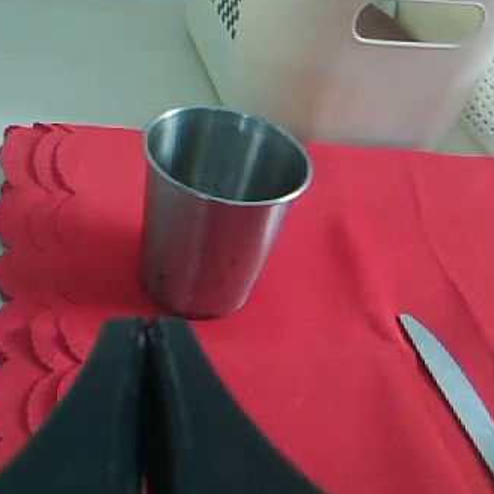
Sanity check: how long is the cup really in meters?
0.096m
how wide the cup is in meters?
0.062m
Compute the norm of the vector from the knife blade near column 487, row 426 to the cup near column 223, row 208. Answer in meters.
0.156m
